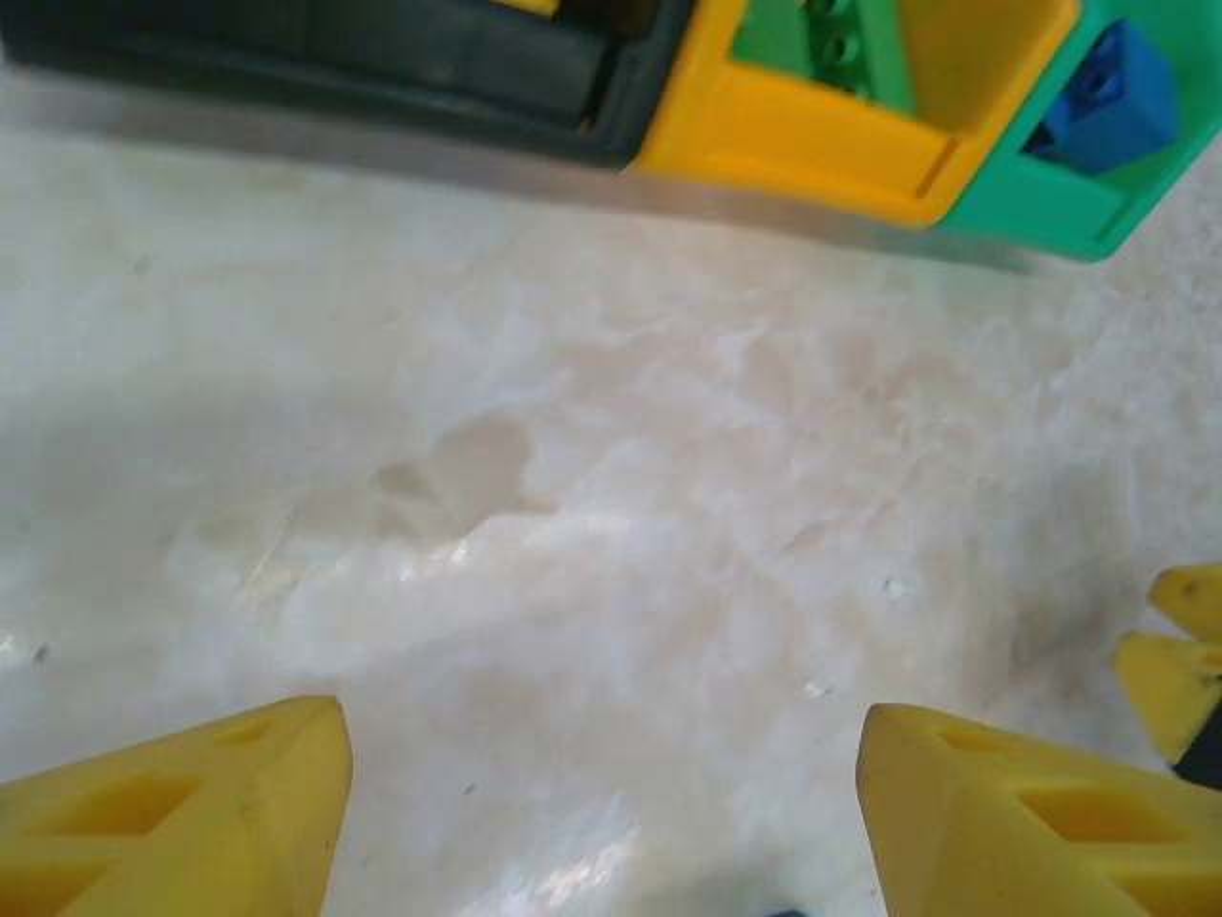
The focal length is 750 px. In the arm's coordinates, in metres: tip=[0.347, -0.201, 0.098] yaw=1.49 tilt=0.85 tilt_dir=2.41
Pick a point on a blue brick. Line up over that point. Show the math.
Blue brick: at (1114, 115)
Spot straight below the gripper: (384, 680)
Error right in the image ≈ 0.221 m
Error up in the image ≈ 0.183 m
Image right, in the arm's axes = (cos(yaw), sin(yaw)) = (cos(1.49), sin(1.49)) = (0.081, 0.997)
Image up, in the arm's axes = (-sin(yaw), cos(yaw)) = (-0.997, 0.081)
Move = error right × image right + error up × image up = 0.221 × (0.081, 0.997) + 0.183 × (-0.997, 0.081) = (-0.165, 0.235) m
New position = tip + move = (0.347, -0.201) + (-0.165, 0.235) = (0.182, 0.034) m
Length of the move = √((-0.165)² + 0.235²) = 0.287 m
Lined up already (within 0.02 m)? 0.287 ≥ 0.02, so no
